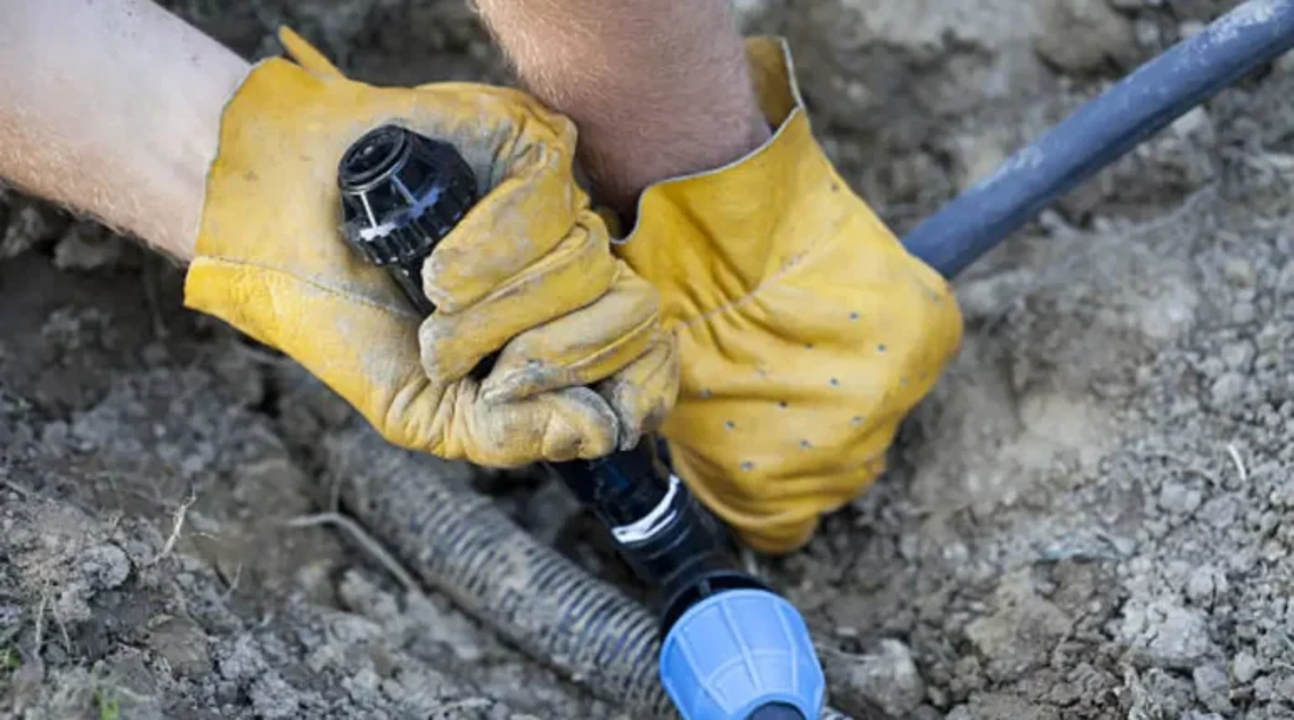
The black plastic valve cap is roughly four centimetres across.
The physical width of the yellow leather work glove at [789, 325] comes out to eleven centimetres.
